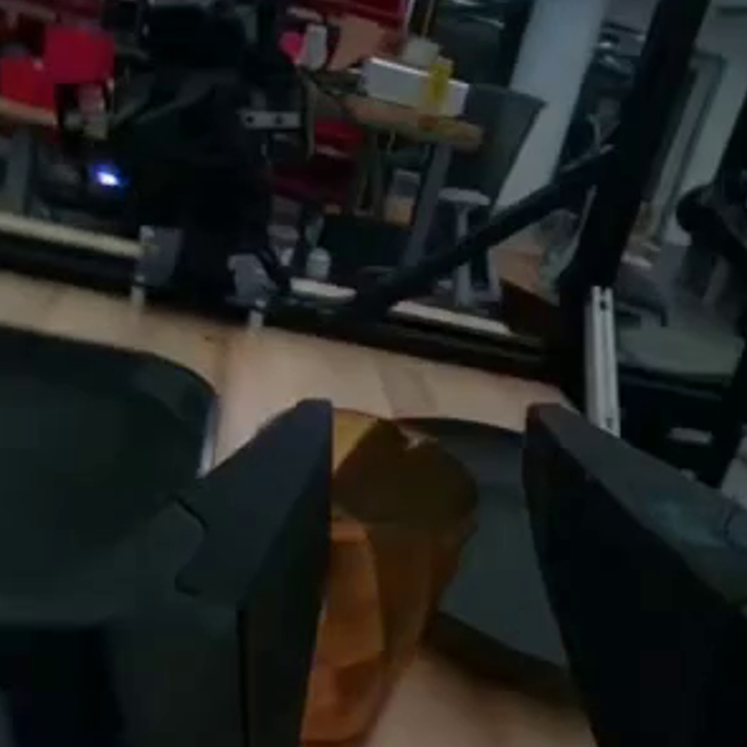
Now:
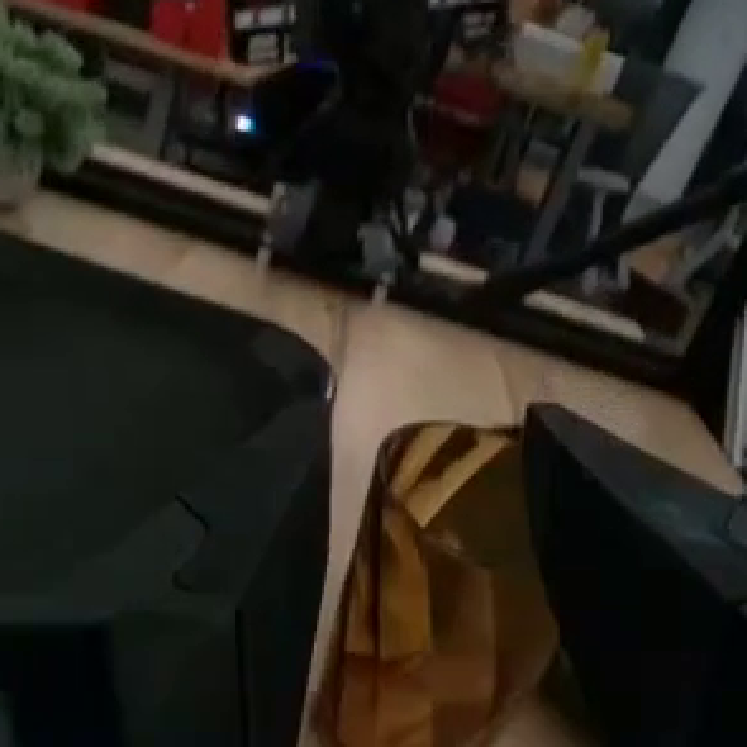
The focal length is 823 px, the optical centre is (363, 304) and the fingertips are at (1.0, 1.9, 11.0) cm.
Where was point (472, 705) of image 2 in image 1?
[366, 663]
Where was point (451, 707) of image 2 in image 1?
[349, 668]
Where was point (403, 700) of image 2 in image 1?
[319, 671]
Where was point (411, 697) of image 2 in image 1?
[321, 668]
